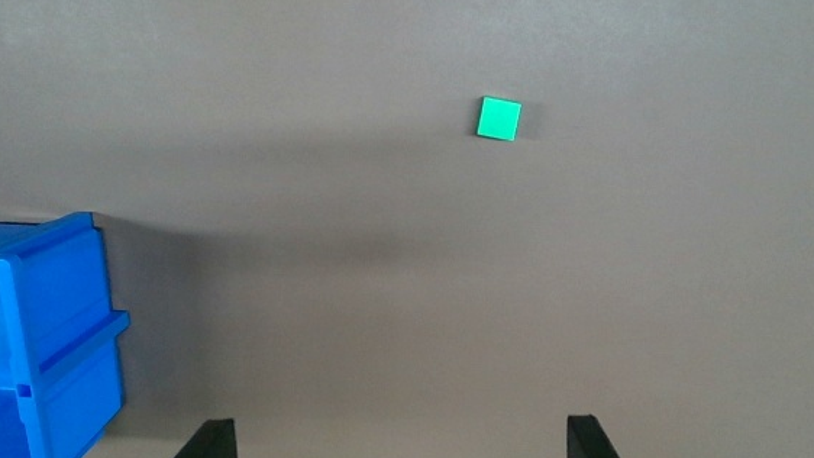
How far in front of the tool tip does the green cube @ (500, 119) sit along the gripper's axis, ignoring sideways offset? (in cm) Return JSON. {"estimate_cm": 37.3}
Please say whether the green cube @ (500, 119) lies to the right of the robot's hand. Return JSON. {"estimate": true}
